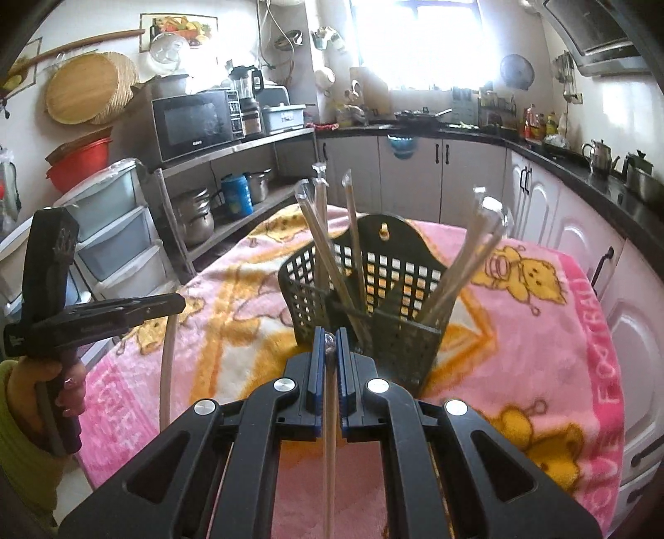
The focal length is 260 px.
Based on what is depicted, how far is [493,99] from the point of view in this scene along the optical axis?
124.9cm

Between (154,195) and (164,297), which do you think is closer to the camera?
(164,297)

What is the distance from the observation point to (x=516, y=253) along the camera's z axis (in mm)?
433

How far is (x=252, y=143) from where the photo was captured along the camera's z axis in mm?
1074

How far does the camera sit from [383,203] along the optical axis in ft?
5.524

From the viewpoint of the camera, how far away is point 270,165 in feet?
5.775

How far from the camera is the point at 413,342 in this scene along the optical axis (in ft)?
0.668

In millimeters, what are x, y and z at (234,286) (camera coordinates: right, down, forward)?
(-176, 25, 448)

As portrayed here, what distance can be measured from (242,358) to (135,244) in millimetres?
744

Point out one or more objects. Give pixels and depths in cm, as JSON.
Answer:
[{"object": "microwave", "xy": [195, 125], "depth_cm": 79.6}]

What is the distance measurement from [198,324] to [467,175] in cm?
156.5

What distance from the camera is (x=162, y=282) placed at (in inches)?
33.38

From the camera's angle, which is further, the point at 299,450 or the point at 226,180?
the point at 226,180

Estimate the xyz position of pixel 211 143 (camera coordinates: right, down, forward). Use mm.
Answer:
(-503, -552, 897)

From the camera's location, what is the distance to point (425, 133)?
128.3 cm

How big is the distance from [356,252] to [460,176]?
143.8 cm

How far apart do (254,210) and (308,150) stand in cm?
71.8

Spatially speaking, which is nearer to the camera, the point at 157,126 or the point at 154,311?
the point at 154,311
